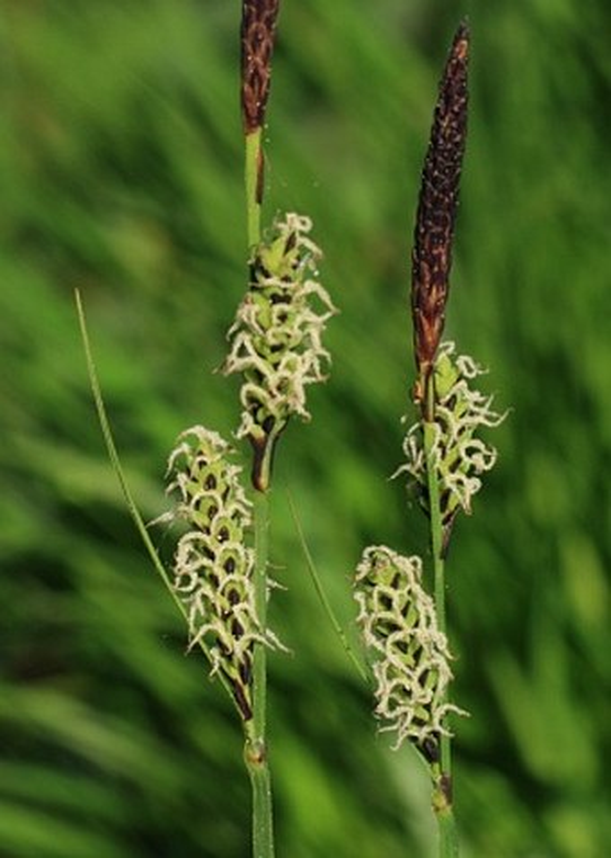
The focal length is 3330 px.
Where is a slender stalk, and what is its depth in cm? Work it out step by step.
Location: (261, 569)
Endpoints: (256, 132), (261, 855)
Span in the image = √((261 − 256)² + (855 − 132)²) = 723 px
Actual span ≈ 4.9 cm
Depth = focal length × actual span ÷ span in the image = 3330 × 4.9 ÷ 723 = 22.6 cm
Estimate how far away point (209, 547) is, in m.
0.226
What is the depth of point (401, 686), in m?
0.232
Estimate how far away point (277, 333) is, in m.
0.221
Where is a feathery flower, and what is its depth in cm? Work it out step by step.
Location: (214, 560)
Endpoints: (196, 427), (243, 718)
Span in the image = √((243 − 196)² + (718 − 427)²) = 295 px
Actual span ≈ 2.0 cm
Depth = focal length × actual span ÷ span in the image = 3330 × 2.0 ÷ 295 = 22.6 cm
